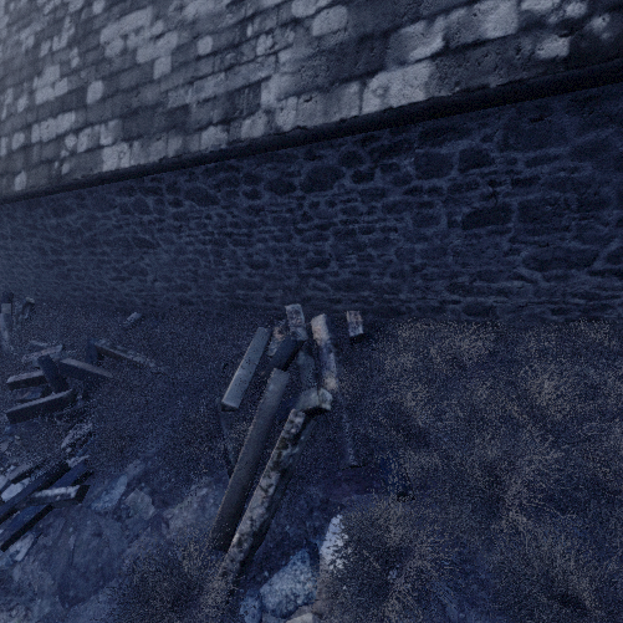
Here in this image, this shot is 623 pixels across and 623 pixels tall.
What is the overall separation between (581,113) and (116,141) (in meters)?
4.77

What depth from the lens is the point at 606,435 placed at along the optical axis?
3535 millimetres

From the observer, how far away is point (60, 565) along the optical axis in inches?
166

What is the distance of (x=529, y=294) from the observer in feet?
14.0

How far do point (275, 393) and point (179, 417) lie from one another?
1.43 meters

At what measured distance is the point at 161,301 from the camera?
702 centimetres

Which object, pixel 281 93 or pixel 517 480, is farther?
pixel 281 93

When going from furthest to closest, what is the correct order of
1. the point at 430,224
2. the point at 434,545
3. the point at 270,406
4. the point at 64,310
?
the point at 64,310 > the point at 270,406 > the point at 430,224 > the point at 434,545

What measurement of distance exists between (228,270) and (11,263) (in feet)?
18.4

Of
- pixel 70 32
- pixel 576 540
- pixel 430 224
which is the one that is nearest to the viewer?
pixel 576 540

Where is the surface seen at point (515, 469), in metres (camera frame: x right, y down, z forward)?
(1.79, 1.40, 3.53)

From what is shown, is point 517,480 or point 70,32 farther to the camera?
point 70,32

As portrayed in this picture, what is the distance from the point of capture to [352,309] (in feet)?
17.6

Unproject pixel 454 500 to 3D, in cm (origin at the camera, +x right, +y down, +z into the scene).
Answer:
(121, 161, 336)

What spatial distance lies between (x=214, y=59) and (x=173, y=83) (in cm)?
59

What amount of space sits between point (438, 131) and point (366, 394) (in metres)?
2.66

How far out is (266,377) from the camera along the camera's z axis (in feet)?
16.2

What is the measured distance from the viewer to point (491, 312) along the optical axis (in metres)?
4.61

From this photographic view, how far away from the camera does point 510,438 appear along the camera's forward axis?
3.66 m

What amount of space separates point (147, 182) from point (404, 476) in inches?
182

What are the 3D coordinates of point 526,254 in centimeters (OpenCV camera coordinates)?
(206, -54, 399)

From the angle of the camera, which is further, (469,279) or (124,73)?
(124,73)

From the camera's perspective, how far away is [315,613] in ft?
10.6
